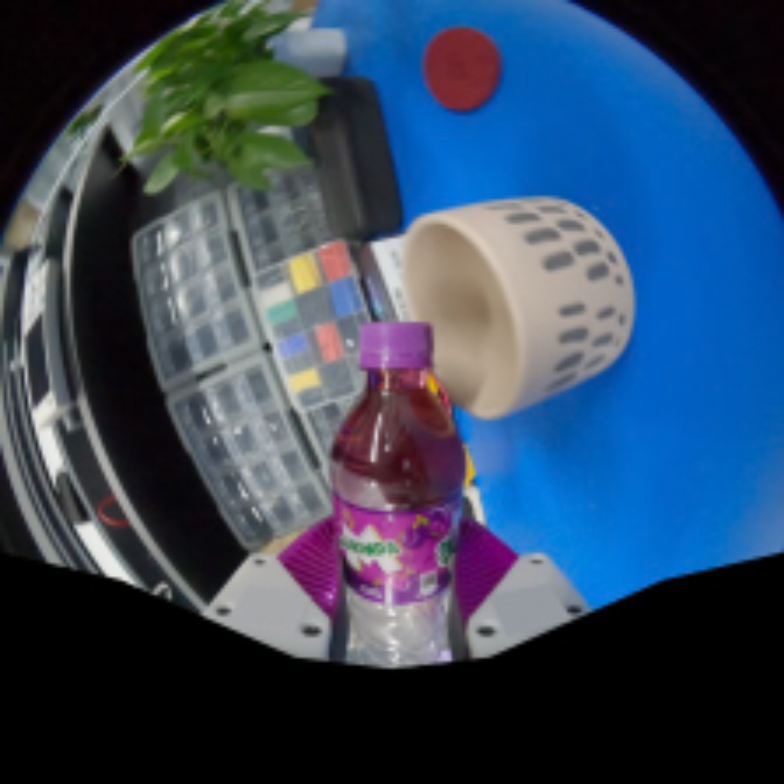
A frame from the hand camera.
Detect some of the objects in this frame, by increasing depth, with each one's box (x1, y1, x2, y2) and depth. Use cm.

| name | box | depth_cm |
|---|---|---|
| black plastic box | [298, 77, 402, 242] | 22.8 |
| clear plastic organizer box | [133, 192, 262, 392] | 36.3 |
| clear plastic organizer box | [168, 357, 332, 550] | 39.9 |

